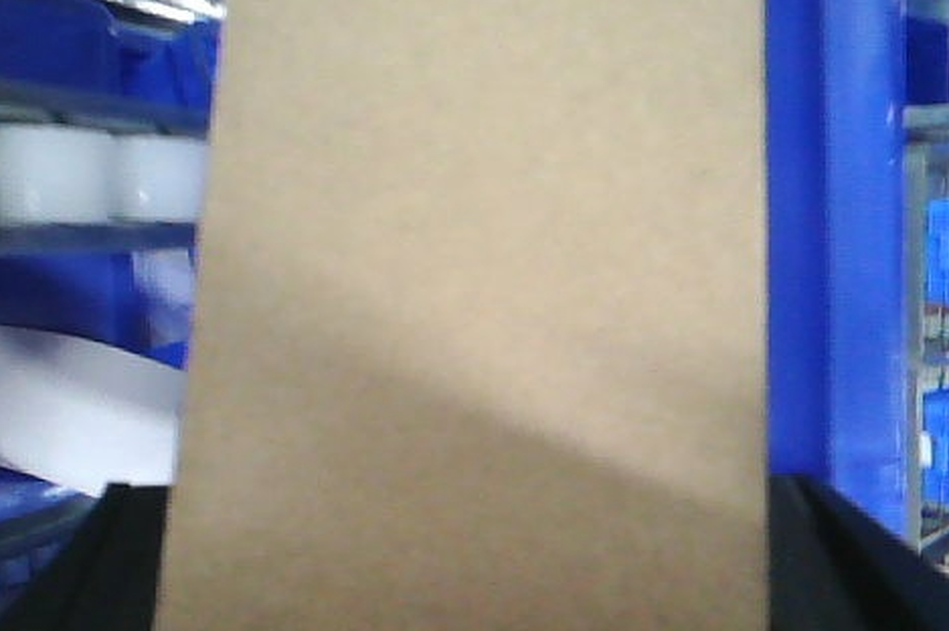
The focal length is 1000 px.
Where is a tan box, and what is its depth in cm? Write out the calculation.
Location: (478, 227)
Edges: (199, 307), (765, 307)
Size in pixels = 765 − 199 = 566 px
Physical size ≈ 5.1 cm
Distance from the camera = focal length × physical size ÷ size in pixels = 1000 × 5.1 ÷ 566 = 9.0 cm
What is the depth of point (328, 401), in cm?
8.9
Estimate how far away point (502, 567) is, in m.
0.085
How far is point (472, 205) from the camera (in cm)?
8.9
